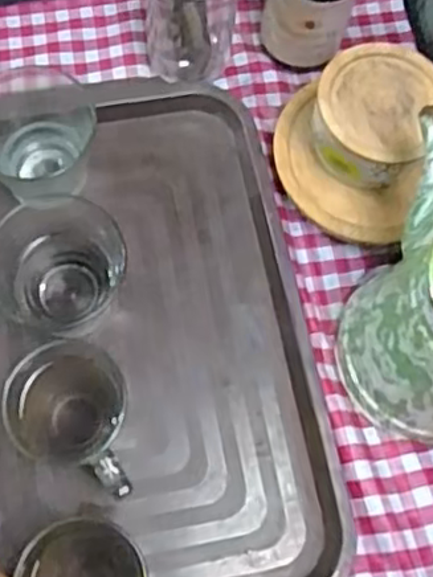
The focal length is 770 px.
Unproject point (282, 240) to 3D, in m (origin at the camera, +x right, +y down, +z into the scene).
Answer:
(0.055, -0.041, 0.639)

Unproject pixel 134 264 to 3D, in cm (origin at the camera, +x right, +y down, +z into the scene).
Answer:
(-6.6, -2.1, 62.0)

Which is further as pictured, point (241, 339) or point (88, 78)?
point (88, 78)

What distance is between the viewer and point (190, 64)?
2.198 ft

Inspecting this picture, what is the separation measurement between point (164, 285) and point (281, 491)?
0.174 meters

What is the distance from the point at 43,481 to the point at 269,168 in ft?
0.990

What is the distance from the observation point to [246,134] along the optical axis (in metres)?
0.657

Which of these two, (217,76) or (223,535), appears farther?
(217,76)

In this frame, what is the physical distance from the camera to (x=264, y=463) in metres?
0.592

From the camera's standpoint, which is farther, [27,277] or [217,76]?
[217,76]

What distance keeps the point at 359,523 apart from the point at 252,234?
0.226 meters

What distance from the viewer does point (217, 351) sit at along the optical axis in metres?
0.611

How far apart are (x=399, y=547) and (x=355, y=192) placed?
0.852ft

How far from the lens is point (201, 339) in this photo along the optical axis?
614 millimetres

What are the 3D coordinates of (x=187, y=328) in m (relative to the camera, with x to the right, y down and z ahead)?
(-0.023, 0.030, 0.615)

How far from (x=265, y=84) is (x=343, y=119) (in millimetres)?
141

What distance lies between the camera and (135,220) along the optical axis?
634 mm

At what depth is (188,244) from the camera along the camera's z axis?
63.5cm

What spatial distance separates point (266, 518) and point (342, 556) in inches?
2.22

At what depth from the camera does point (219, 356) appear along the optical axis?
0.610 meters

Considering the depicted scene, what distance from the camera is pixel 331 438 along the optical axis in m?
0.587
